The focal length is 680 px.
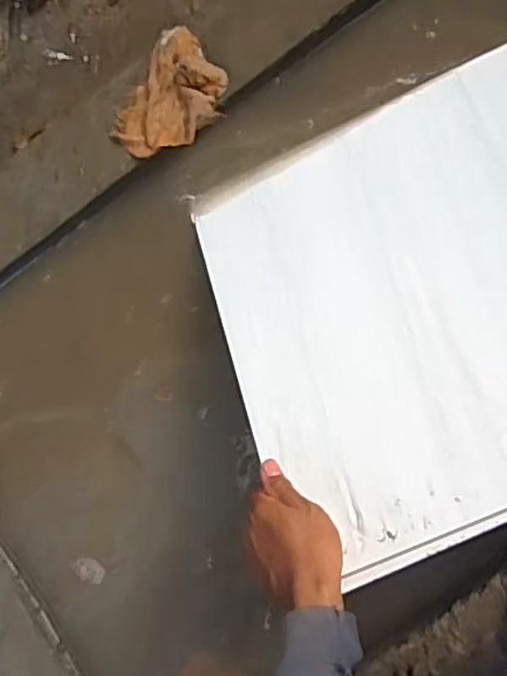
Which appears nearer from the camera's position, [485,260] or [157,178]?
[485,260]

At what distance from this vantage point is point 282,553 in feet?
1.87

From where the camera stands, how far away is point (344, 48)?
0.83 metres

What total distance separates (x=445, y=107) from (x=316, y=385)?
1.207 ft

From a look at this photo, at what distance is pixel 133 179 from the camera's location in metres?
0.86

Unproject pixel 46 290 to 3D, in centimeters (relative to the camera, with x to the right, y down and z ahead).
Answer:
(-25.6, -6.1, 88.9)

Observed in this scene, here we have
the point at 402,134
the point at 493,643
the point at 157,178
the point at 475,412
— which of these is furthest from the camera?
the point at 157,178

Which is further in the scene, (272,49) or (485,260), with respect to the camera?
(272,49)

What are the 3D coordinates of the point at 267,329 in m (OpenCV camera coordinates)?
(0.018, -0.010, 0.735)

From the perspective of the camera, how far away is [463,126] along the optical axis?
0.75 m

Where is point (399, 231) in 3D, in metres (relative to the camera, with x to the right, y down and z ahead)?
(0.159, -0.115, 0.715)

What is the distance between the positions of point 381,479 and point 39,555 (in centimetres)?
47.6

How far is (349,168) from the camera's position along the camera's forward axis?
0.79m

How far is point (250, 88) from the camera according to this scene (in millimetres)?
848

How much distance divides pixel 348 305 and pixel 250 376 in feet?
0.42

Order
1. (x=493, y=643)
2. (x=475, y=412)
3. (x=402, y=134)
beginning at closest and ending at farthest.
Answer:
1. (x=475, y=412)
2. (x=493, y=643)
3. (x=402, y=134)

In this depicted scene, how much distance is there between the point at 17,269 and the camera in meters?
0.88

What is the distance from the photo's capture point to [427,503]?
58.6 cm

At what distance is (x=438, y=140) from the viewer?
75.5 centimetres

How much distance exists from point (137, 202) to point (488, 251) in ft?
1.43

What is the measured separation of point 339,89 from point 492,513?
0.54m

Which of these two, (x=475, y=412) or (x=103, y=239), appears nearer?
(x=475, y=412)

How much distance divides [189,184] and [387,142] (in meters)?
0.25
